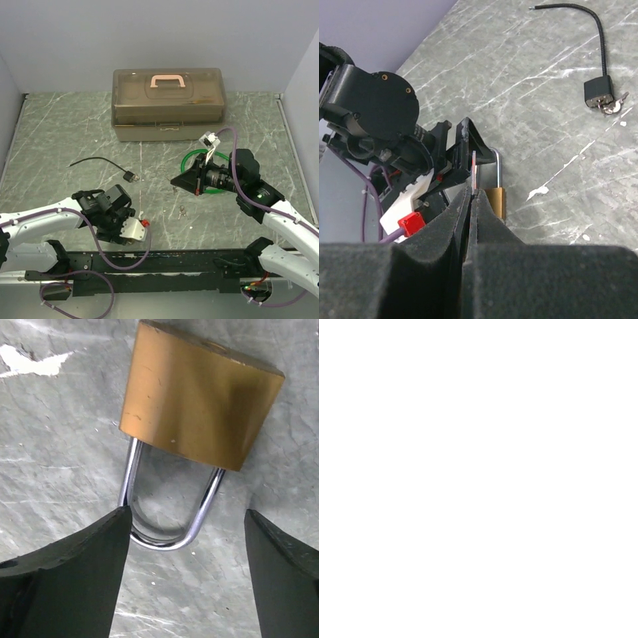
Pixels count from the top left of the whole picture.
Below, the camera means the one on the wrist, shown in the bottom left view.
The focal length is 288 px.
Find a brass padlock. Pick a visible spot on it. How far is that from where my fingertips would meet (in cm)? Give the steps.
Where the fingertips would meet: at (188, 513), depth: about 14.9 cm
Brass padlock: at (199, 405), depth: about 10.8 cm
Ahead = object depth - fingertip depth = 10.8 - 14.9 = -4.1 cm
Right of the fingertips: about 0.6 cm
Down from the fingertips: about -4.6 cm
Straight-line distance = sqrt(ahead^2 + right^2 + down^2) = sqrt((-4.1)^2 + 0.6^2 + (-4.6)^2) = 6.2 cm
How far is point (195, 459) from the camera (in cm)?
12.0
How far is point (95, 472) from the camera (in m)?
0.155
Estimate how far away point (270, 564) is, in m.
0.094
